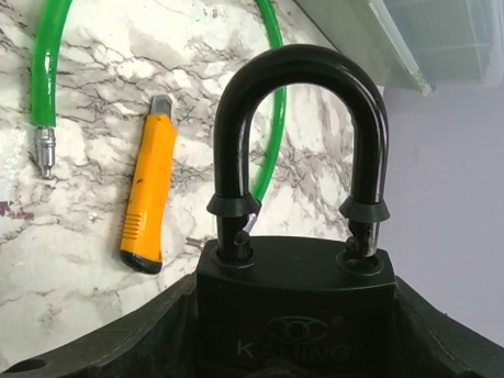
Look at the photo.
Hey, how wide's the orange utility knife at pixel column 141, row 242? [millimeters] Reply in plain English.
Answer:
To fit around the orange utility knife at pixel column 141, row 242, the fingers should spread 28 mm.
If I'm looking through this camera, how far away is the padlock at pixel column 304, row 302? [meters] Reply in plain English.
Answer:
The range from the camera to the padlock at pixel column 304, row 302 is 0.109 m.
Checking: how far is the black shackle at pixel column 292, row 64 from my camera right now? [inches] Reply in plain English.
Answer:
The camera is separated from the black shackle at pixel column 292, row 64 by 3.6 in.
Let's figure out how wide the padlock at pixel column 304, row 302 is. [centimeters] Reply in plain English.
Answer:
To fit around the padlock at pixel column 304, row 302, the fingers should spread 4.1 cm.
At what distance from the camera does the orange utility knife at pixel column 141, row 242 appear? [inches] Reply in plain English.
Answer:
The orange utility knife at pixel column 141, row 242 appears at a camera distance of 12.9 in.
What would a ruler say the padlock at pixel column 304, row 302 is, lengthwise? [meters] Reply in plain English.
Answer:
At its longest, the padlock at pixel column 304, row 302 measures roughly 0.080 m.
